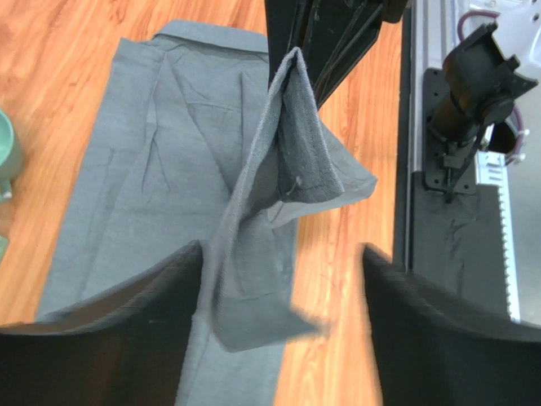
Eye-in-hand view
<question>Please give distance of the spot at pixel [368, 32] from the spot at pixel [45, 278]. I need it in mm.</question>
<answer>395</answer>
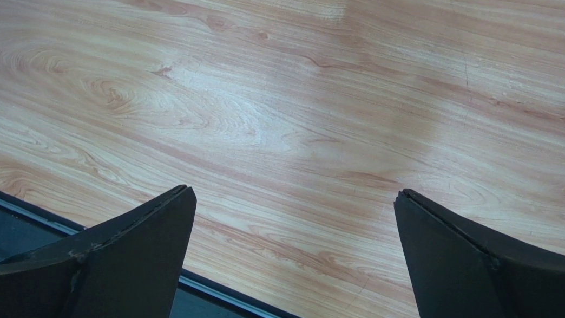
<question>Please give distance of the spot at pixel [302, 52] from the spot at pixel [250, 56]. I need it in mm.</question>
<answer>49</answer>
